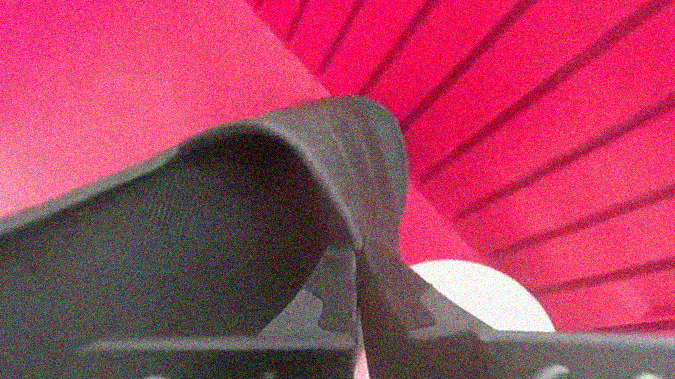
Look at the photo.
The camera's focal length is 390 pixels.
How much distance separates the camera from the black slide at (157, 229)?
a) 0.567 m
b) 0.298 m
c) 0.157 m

c

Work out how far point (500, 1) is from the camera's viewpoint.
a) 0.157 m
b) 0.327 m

a

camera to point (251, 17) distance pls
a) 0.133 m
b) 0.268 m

b

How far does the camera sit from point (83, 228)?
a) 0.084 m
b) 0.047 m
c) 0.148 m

c

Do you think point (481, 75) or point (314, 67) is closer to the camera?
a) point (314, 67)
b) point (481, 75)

b

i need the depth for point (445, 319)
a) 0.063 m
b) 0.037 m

a

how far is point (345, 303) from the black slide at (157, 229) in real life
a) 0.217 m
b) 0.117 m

b

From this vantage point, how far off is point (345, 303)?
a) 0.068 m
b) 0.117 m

a

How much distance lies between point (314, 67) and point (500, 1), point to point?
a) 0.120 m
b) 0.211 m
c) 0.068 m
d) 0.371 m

a

